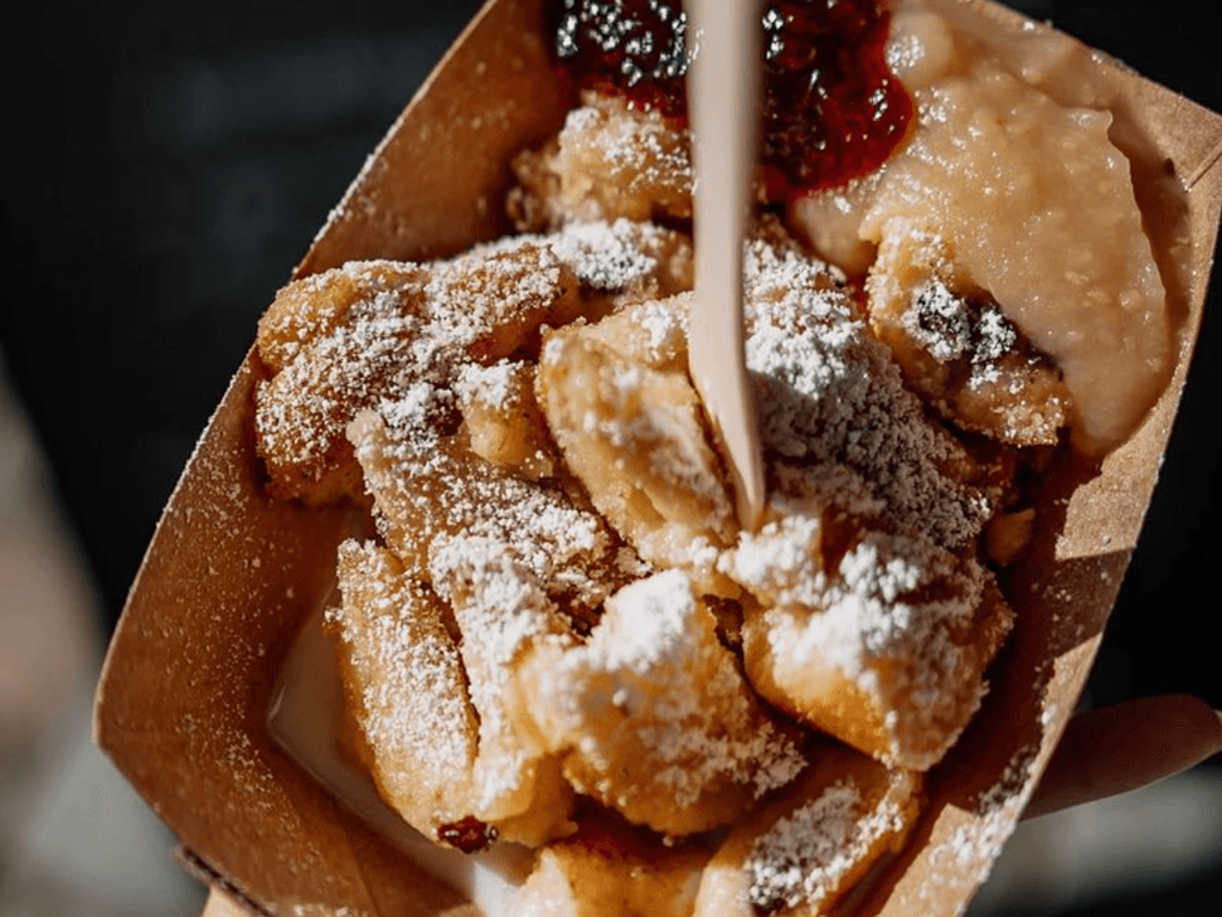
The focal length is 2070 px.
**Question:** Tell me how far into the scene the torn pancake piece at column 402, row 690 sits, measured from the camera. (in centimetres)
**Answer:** 28 centimetres

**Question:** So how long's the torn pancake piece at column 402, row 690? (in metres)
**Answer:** 0.04 metres

